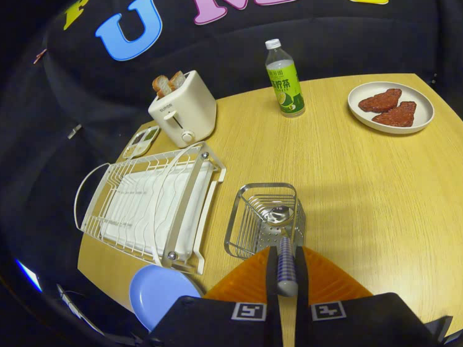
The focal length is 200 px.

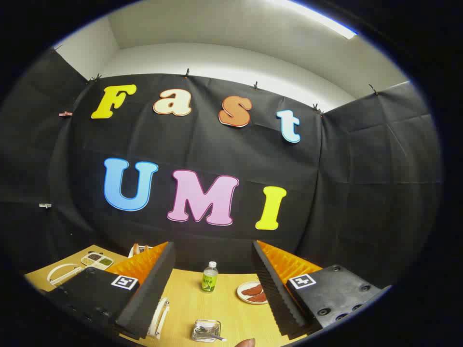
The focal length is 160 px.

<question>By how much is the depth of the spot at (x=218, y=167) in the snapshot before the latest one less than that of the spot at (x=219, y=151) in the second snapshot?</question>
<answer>0.439 m</answer>
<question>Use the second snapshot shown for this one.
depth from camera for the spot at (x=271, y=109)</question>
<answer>Roughly 0.977 m</answer>
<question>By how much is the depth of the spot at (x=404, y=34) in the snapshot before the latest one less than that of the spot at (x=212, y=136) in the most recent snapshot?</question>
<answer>0.535 m</answer>
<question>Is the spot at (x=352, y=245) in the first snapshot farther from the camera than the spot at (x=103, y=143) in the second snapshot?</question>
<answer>No</answer>
